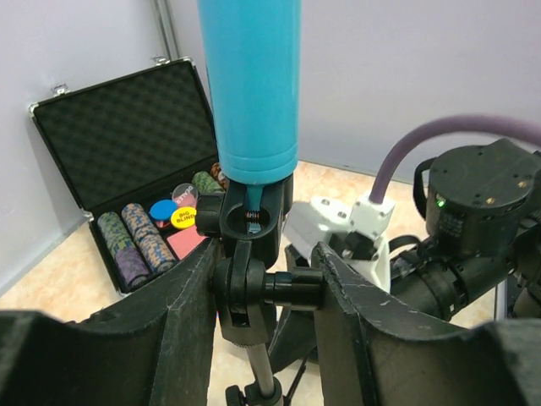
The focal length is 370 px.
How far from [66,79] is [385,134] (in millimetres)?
609

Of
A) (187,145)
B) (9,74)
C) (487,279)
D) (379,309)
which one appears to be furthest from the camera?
(187,145)

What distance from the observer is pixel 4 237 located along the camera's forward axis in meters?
0.607

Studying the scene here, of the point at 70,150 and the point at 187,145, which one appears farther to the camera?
the point at 187,145

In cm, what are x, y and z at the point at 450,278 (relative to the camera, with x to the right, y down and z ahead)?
(12.6, 5.3, 25.6)

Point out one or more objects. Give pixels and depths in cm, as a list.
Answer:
- swivel joint (242, 288): 11.3 cm

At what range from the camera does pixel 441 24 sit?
1.896 ft

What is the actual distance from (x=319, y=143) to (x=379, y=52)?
0.767 feet

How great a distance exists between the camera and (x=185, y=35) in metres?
0.802

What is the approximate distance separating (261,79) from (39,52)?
64.1cm

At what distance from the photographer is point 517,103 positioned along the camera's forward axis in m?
0.602

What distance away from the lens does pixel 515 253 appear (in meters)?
0.272

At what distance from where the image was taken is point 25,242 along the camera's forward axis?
0.644 metres

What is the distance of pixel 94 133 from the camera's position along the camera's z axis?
644 millimetres

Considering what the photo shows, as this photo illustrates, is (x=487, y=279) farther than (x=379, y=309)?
Yes

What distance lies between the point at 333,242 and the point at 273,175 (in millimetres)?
88

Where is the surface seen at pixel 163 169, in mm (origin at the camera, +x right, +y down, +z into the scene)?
(-212, -66, 720)

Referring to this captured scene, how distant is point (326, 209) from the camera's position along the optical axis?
0.224m
